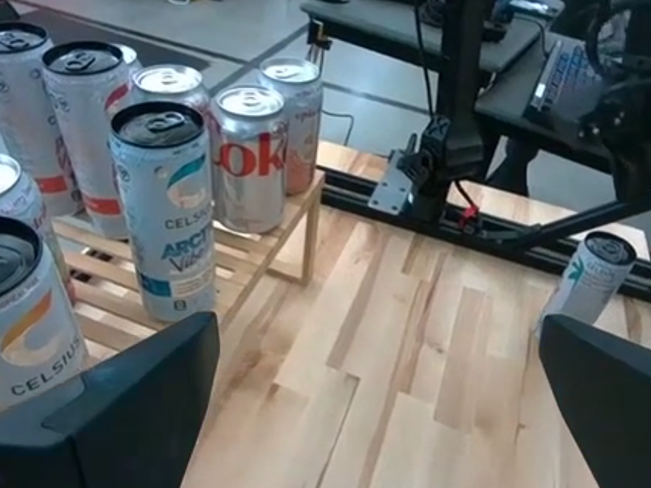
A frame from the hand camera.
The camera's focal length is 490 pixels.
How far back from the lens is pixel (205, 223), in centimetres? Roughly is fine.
Depth: 33 cm.
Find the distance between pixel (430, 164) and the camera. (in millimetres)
I'd say 687 mm.
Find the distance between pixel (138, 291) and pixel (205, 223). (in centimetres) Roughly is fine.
It's about 11 cm.
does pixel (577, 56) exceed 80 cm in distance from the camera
Yes.
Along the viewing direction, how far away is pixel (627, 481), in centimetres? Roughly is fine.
Close to 8 cm.
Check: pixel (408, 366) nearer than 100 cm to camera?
Yes.
